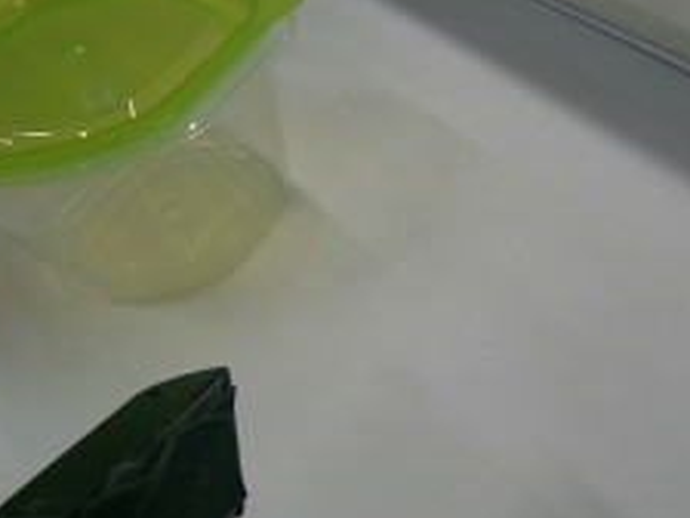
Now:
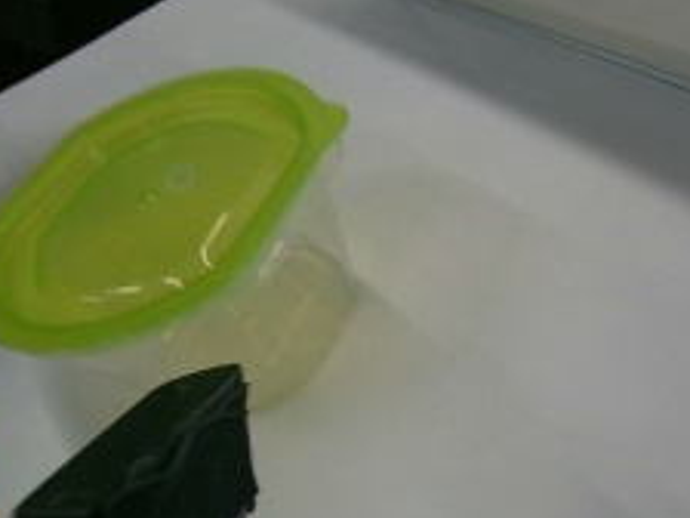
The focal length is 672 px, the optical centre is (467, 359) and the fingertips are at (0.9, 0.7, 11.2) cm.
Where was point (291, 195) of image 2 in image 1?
[232, 60]
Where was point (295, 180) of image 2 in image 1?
[240, 47]
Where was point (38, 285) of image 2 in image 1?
out of view
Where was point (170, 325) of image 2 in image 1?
[81, 170]
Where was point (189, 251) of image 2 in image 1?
[111, 106]
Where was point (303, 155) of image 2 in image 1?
[251, 25]
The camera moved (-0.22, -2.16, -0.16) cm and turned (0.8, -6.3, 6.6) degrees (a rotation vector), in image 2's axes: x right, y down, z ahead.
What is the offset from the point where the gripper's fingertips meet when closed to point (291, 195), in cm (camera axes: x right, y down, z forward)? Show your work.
Match in image 1: (232, 60)
Lens distortion: small
Corrected for the turn = (232, 60) rotated by (-0.8, 6.3, -6.6) degrees = (283, 105)
Parallax in y = 105 - 195 = -90 px
Pixels from centre = 105 - 359 = -254 px
Depth = (focal length * move down - pixels from centre * move ahead) / parallax = (672 * (-2.16) - (-254) * (-0.16)) / (-90) = (-1451.52 - 40.64) / (-90) = -1492.16 / (-90) = 16.6 cm
Right of the camera = (x - centre x) * depth / focal length = (291 - 467) * 16.6 / 672 = -4.3 cm
Down from the camera = (y - centre y) * depth / focal length = (195 - 359) * 16.6 / 672 = -4.1 cm
From the fingertips = (right, down, depth) - fingertips = (-4.3, -4.1, 16.6) - (0.9, 0.7, 11.2) = (-5.2, -4.8, 5.4) cm
Would the fingertips close on that exact spot? no
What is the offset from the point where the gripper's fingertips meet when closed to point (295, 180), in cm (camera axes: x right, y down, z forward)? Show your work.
Match in image 1: (240, 47)
Lens distortion: small
Corrected for the turn = (240, 47) rotated by (-0.8, 6.3, -6.6) degrees = (289, 91)
Parallax in y = 91 - 180 = -89 px
Pixels from centre = 91 - 359 = -268 px
Depth = (focal length * move down - pixels from centre * move ahead) / parallax = (672 * (-2.16) - (-268) * (-0.16)) / (-89) = (-1451.52 - 42.88) / (-89) = -1494.4 / (-89) = 16.8 cm
Right of the camera = (x - centre x) * depth / focal length = (295 - 467) * 16.8 / 672 = -4.3 cm
Down from the camera = (y - centre y) * depth / focal length = (180 - 359) * 16.8 / 672 = -4.5 cm
From the fingertips = (right, down, depth) - fingertips = (-4.3, -4.5, 16.8) - (0.9, 0.7, 11.2) = (-5.2, -5.2, 5.6) cm
Would the fingertips close on that exact spot? no
